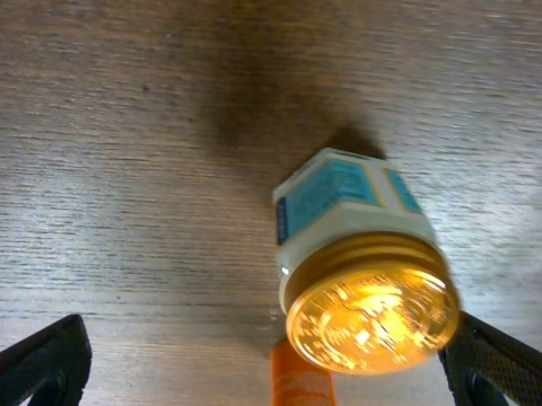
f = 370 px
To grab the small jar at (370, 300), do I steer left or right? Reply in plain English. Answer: With the gripper as reference, the small jar at (370, 300) sits to the right.
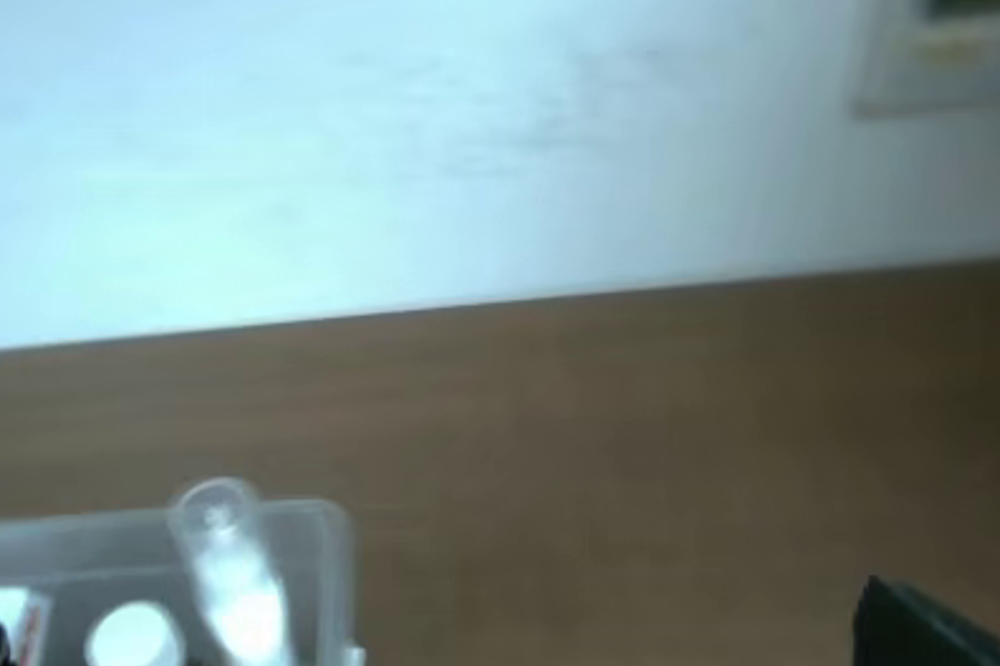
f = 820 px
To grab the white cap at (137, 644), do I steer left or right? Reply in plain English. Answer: With the gripper as reference, the white cap at (137, 644) sits to the left.
